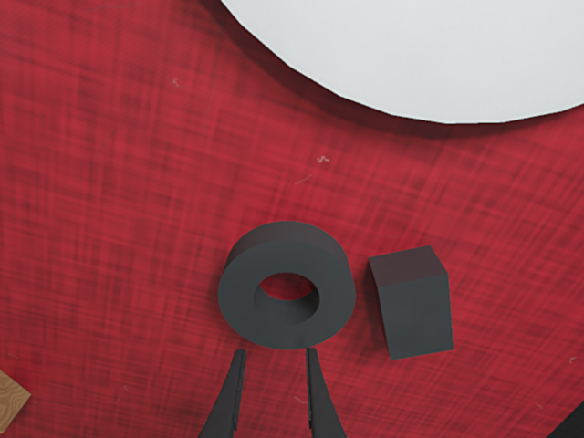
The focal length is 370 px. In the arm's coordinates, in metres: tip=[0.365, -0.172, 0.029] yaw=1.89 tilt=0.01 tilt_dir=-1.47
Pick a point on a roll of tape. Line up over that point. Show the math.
Roll of tape: at (286, 316)
Where the gripper would land: (280, 278)
Error right in the picture ≈ 0.004 m
Error up in the picture ≈ -0.015 m
Picture right, in the arm's axes = (cos(yaw), sin(yaw)) = (cos(1.89), sin(1.89)) = (-0.314, 0.949)
Picture up, in the arm's axes = (-sin(yaw), cos(yaw)) = (-0.949, -0.314)
Move = error right × picture right + error up × picture up = 0.004 × (-0.314, 0.949) + (-0.015) × (-0.949, -0.314) = (0.013, 0.009) m
Goal = tip + move = (0.365, -0.172) + (0.013, 0.009) = (0.378, -0.163) m
Distance to move = √(0.013² + 0.009²) = 0.016 m
Lined up before the move (within 0.02 m)? 0.016 < 0.02, so yes
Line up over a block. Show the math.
Block: at (412, 302)
Where the gripper would land: (280, 278)
Error right in the picture ≈ 0.063 m
Error up in the picture ≈ 0.002 m
Picture right, in the arm's axes = (cos(yaw), sin(yaw)) = (cos(1.89), sin(1.89)) = (-0.314, 0.949)
Picture up, in the arm's axes = (-sin(yaw), cos(yaw)) = (-0.949, -0.314)
Move = error right × picture right + error up × picture up = 0.063 × (-0.314, 0.949) + 0.002 × (-0.949, -0.314) = (-0.022, 0.059) m
Goal = tip + move = (0.365, -0.172) + (-0.022, 0.059) = (0.343, -0.113) m
Distance to move = √((-0.022)² + 0.059²) = 0.063 m
Lined up before the move (within 0.02 m)? 0.063 ≥ 0.02, so no
